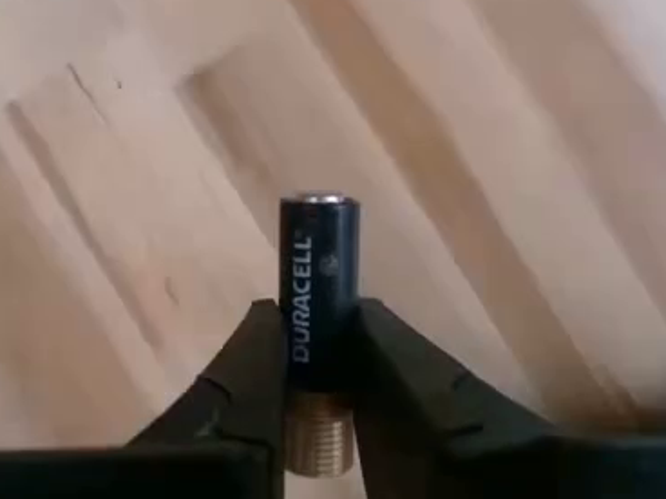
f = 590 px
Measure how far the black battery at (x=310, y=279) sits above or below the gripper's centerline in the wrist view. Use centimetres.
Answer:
1.6 centimeters up
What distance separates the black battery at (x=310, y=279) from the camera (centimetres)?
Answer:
9.2 centimeters
